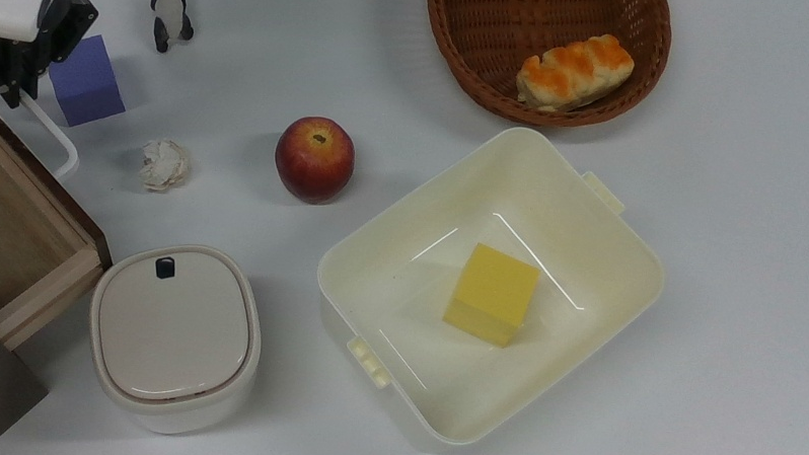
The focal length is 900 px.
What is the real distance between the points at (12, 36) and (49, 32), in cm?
12.8
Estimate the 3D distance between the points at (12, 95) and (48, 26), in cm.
11.9
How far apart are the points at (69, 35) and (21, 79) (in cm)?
7.2
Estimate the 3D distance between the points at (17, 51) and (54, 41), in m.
0.056
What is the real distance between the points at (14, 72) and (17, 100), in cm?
4.4
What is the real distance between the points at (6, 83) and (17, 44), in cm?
5.9
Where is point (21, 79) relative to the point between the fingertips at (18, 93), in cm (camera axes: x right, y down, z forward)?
0.4, -1.2, -0.4
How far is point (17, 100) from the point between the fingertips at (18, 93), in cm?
1.6
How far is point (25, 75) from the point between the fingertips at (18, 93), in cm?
2.3
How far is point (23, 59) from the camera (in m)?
0.752
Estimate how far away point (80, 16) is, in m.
0.728
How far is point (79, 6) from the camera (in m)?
0.722
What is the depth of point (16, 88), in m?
0.749
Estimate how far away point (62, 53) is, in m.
0.746
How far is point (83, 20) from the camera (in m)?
0.728
